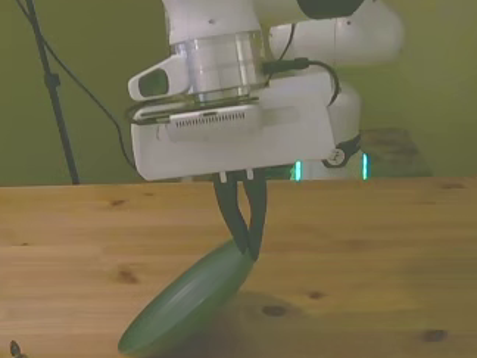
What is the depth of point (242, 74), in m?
0.509
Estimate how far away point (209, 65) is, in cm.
50.2
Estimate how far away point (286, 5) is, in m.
0.546
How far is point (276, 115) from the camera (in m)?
0.534
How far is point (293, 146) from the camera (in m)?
0.537
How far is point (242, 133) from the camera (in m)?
0.542
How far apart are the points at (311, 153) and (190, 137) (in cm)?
11.8
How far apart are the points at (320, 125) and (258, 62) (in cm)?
8.1
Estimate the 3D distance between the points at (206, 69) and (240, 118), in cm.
5.9
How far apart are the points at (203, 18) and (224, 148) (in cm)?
12.0
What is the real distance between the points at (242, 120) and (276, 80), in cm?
4.8
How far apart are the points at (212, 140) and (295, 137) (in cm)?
8.0
